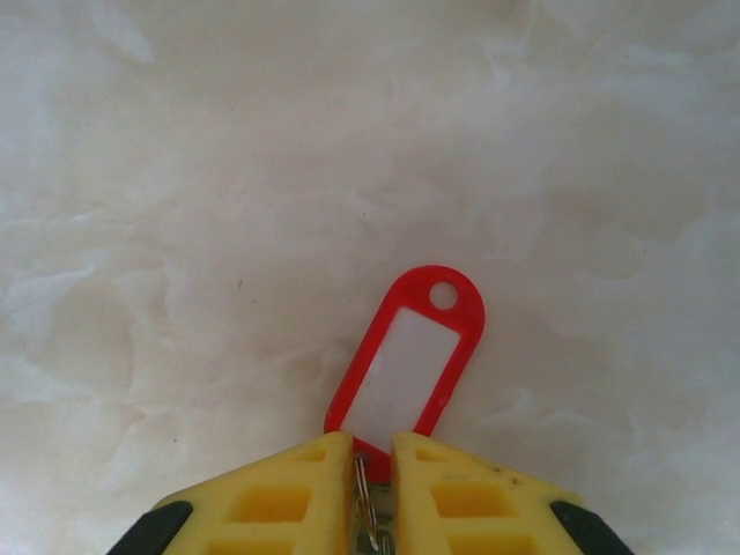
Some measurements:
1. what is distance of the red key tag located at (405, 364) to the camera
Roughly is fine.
10 cm
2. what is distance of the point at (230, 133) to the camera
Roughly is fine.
10 cm
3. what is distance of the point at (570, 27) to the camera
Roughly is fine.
10 cm
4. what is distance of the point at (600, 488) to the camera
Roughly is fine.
10 cm
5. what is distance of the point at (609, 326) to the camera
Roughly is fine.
10 cm
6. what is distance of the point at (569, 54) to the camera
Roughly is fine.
10 cm
